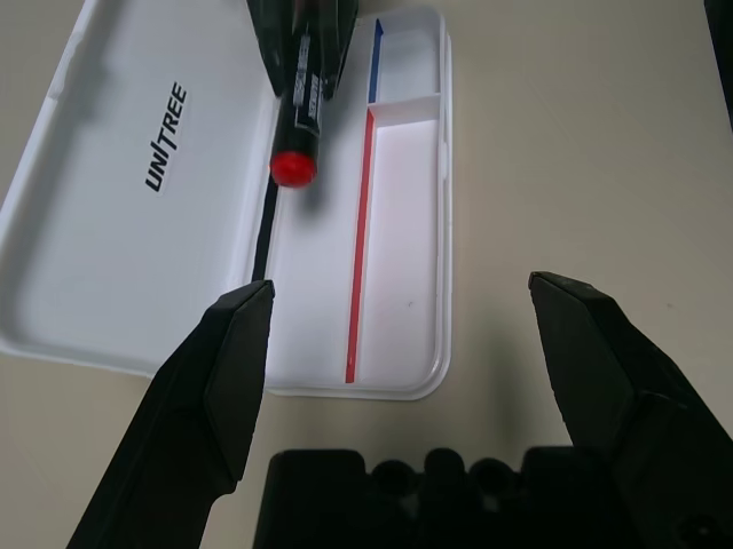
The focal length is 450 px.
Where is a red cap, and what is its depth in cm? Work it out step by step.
Location: (291, 168)
Opposite edges: (270, 169), (315, 169)
Size in pixels = 315 - 270 = 45 px
True size ≈ 1.8 cm
Distance = focal length × true size / size in pixels = 450 × 1.8 / 45 = 18.0 cm
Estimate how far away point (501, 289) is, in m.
0.18
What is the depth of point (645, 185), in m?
0.19
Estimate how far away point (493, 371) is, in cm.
17.4
